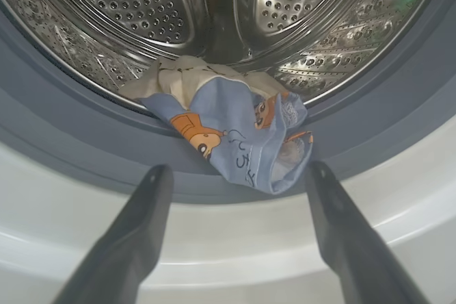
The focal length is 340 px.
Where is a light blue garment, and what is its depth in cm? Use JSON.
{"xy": [237, 125], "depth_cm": 22.5}
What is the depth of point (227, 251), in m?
0.272
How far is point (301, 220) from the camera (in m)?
0.266
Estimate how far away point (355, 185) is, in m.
0.249
